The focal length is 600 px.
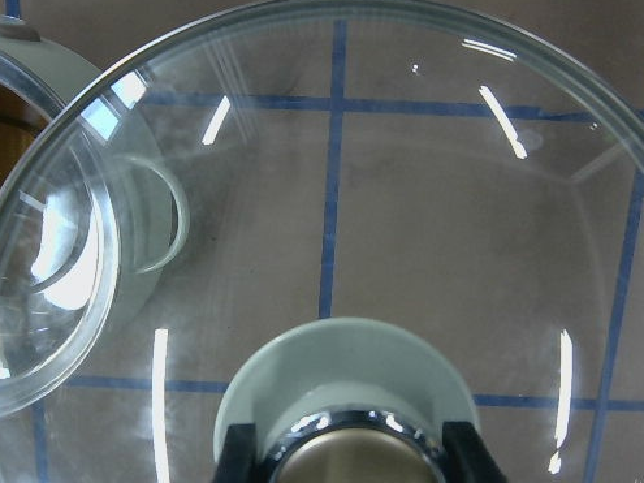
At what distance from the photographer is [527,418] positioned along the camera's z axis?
486mm

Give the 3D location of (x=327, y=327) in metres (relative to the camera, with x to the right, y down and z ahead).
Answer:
(0.001, 0.022, 0.155)

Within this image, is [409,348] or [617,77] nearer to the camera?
[409,348]

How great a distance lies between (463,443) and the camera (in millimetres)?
143

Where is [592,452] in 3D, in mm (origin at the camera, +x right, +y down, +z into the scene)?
(212, 165, 478)

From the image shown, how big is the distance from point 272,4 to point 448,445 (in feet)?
0.423

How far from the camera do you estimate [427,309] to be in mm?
460

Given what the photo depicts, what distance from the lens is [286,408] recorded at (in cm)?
14.9

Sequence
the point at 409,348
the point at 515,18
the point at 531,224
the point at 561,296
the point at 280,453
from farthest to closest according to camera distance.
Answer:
the point at 561,296 → the point at 515,18 → the point at 531,224 → the point at 409,348 → the point at 280,453

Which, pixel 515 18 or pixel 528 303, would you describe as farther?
pixel 528 303

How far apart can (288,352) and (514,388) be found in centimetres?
37.7

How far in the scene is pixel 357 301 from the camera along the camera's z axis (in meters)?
0.444

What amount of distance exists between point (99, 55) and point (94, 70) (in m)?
0.050

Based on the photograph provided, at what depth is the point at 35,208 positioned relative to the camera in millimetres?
185

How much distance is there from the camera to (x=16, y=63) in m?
0.322

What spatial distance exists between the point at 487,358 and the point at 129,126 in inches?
14.66

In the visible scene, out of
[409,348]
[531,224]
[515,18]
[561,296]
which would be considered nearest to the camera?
[409,348]

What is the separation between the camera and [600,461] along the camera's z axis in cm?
50.9

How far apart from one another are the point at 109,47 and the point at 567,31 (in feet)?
1.106

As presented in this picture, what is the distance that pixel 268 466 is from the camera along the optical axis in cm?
13.5

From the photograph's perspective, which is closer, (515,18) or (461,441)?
(461,441)

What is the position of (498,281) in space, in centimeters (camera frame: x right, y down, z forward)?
(13.6, 3.1, 46.7)

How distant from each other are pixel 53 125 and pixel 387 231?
283 mm
